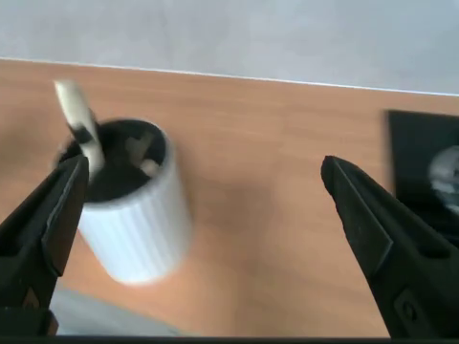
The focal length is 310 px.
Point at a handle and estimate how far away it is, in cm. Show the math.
Pixel: (75, 113)
Edges: (72, 131), (96, 122)
Size in pixels = sqrt((96 - 72)^2 + (131 - 122)^2) = 26 px
Real size ≈ 2.6 cm
Depth = focal length * real size / size in pixels = 310 * 2.6 / 26 = 31.0 cm
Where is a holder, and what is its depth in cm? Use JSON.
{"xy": [132, 215], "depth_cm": 36.0}
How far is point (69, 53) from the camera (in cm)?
86.9
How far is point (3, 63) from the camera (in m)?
1.03
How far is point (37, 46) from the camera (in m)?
0.89
